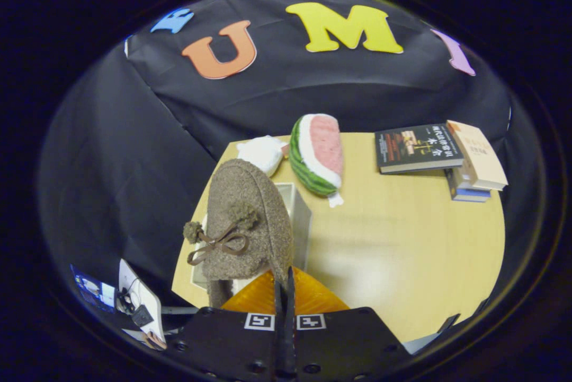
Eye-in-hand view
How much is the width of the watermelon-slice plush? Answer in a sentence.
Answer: For the watermelon-slice plush, the width is 5.4 inches.
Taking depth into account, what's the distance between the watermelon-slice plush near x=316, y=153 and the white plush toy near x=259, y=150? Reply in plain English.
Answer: Straight-line distance, the watermelon-slice plush near x=316, y=153 to the white plush toy near x=259, y=150: 7.4 inches.
